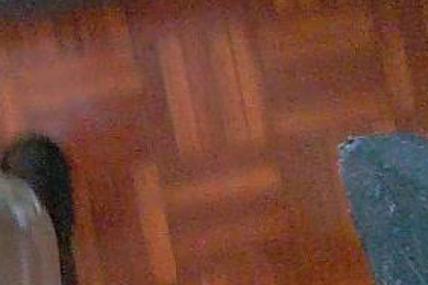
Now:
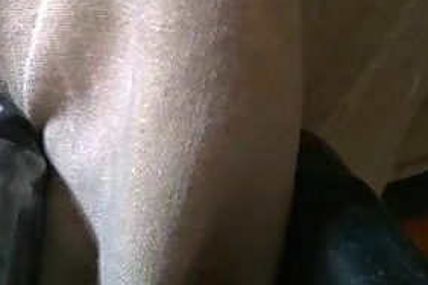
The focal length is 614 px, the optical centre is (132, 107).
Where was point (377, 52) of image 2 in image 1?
out of view
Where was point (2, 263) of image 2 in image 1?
on the gripper
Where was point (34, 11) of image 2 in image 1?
out of view
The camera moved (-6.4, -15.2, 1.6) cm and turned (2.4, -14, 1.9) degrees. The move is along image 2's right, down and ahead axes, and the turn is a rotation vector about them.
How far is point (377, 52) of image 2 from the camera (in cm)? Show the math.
Same point in image 1: out of view, so can't triangulate
Depth by eye ≈ 9.7 cm
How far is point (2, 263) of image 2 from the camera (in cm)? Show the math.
Same point in image 1: it moves with the camera, so can't triangulate
Depth by eye ≈ 6.1 cm
